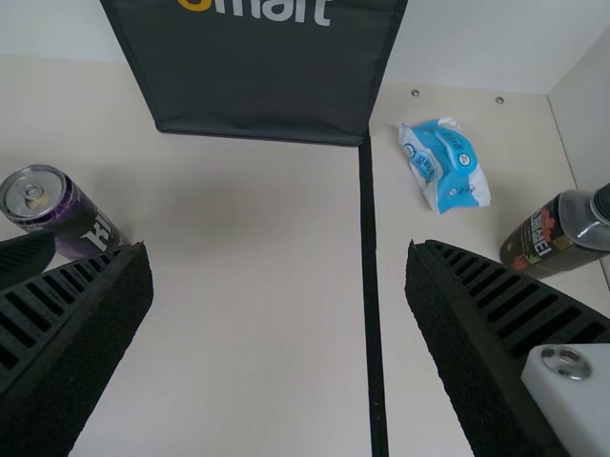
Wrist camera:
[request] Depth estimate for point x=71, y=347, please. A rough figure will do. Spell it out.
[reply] Seven centimetres
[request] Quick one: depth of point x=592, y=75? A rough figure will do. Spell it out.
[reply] Fifty-two centimetres
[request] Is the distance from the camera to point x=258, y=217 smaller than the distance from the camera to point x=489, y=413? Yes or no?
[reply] No
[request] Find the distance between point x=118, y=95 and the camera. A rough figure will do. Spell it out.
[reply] Fifty-five centimetres
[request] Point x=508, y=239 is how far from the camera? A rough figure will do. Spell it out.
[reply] Forty-seven centimetres
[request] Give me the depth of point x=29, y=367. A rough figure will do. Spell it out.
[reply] Seven centimetres
